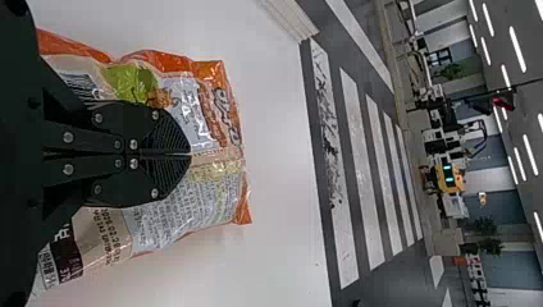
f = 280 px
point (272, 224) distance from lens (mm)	362
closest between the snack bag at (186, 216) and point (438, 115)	snack bag at (186, 216)
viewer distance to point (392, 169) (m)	4.39
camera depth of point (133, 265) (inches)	8
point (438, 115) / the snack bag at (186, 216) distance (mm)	8976
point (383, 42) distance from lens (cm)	622
